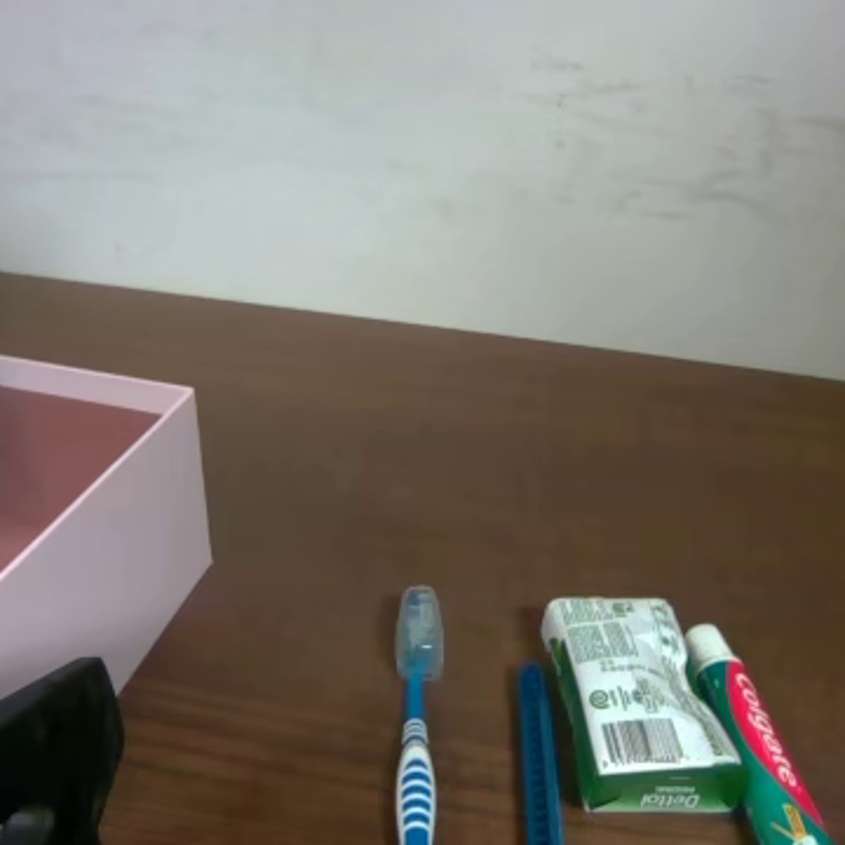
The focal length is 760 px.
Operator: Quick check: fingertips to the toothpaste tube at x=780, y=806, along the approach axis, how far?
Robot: 0.106 metres
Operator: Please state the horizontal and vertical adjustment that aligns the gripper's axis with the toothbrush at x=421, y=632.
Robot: 0.026 metres to the left; 0.132 metres down
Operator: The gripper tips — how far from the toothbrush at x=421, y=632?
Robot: 0.216 metres
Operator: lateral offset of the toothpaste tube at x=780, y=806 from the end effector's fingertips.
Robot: 0.099 metres to the right
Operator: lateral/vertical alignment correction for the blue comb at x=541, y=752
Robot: 0.020 metres to the right; 0.151 metres down
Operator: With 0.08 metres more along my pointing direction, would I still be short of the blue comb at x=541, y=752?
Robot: yes
